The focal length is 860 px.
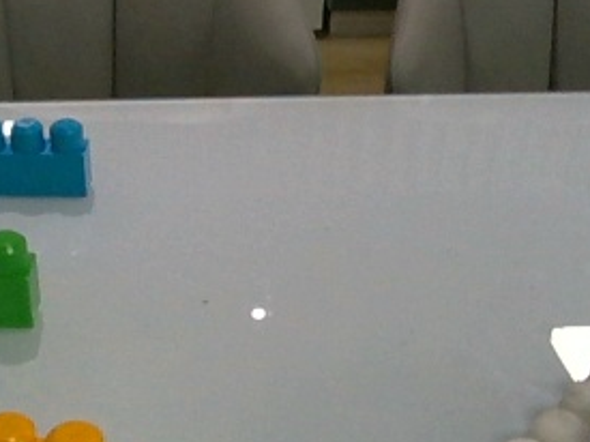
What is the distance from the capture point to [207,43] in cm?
102.6

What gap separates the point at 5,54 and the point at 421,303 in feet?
2.124

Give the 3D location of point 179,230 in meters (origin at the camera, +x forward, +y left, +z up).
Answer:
(0.650, 0.089, -0.007)

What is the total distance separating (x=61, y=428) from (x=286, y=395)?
0.520ft

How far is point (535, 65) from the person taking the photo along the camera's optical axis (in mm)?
1110

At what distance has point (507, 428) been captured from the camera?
48.9 centimetres

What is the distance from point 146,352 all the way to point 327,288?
0.463ft

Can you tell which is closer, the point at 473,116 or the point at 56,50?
the point at 473,116

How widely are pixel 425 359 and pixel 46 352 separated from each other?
9.13 inches

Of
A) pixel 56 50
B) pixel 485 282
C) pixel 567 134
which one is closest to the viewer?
pixel 485 282

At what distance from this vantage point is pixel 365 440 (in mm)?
471

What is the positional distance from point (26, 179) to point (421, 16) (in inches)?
21.57

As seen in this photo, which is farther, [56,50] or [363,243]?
[56,50]

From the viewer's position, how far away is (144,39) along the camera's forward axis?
103.0cm

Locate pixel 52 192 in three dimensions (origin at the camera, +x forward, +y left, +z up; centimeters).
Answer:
(67.3, 19.6, 2.4)

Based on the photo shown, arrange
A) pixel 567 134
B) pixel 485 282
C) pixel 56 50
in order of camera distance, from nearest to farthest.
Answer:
1. pixel 485 282
2. pixel 567 134
3. pixel 56 50

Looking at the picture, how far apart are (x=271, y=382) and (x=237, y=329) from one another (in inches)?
2.12

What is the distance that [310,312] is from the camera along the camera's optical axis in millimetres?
572

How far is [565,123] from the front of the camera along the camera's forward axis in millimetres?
881

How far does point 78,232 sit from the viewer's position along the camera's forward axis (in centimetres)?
63.5

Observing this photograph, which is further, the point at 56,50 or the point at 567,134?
the point at 56,50

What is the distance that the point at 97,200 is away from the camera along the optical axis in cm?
68.1

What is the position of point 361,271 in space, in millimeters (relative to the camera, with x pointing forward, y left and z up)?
(622, -45, -36)
